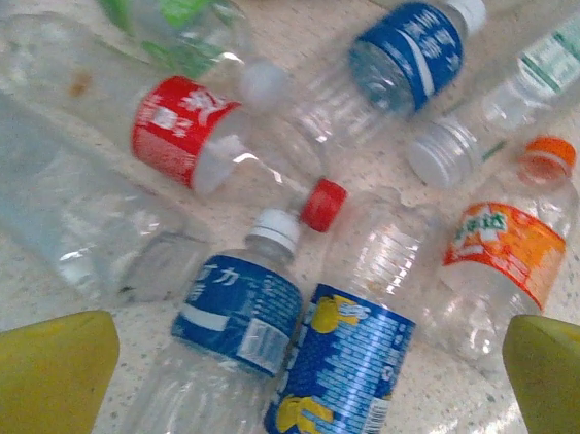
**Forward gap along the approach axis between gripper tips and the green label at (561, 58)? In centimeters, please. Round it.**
18 centimetres

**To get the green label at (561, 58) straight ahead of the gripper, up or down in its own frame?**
up

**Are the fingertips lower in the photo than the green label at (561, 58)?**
yes

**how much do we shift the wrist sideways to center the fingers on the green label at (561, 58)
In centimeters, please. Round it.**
15 centimetres right

